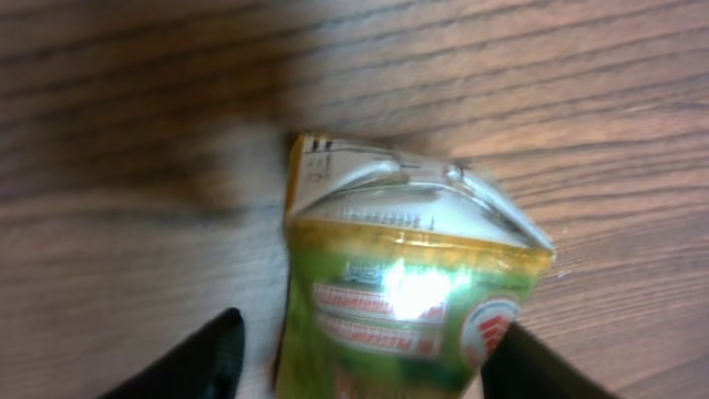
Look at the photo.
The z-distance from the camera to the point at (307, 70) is 9.9cm.
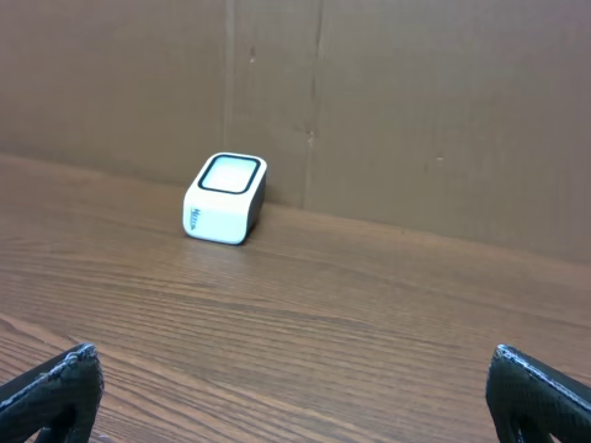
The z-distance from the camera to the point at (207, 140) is 68.0cm.
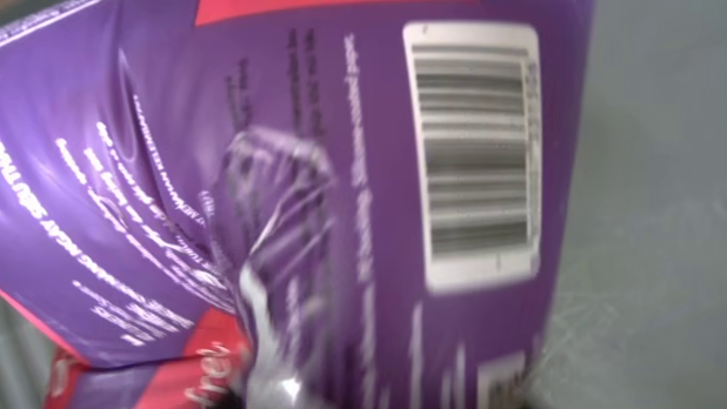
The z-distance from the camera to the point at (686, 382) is 12.6cm.
